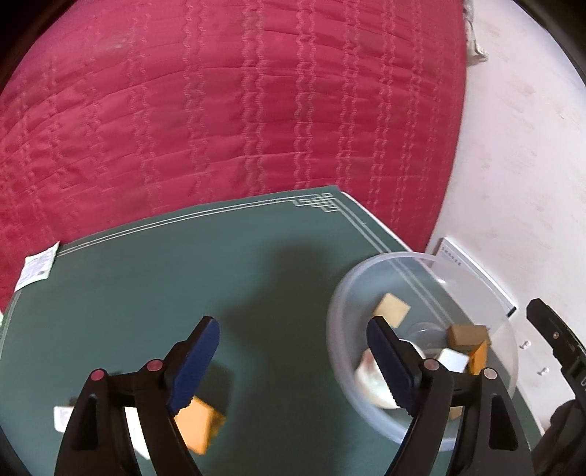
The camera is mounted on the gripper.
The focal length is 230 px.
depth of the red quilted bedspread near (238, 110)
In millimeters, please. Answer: 327 millimeters
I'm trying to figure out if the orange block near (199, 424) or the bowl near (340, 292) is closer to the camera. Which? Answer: the orange block
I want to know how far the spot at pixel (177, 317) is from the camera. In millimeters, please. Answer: 214 millimeters
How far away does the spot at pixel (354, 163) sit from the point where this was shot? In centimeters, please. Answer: 47.5 centimeters
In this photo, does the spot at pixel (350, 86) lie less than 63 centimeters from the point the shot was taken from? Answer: yes
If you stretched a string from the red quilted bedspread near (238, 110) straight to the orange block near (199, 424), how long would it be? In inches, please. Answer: 17.0 inches
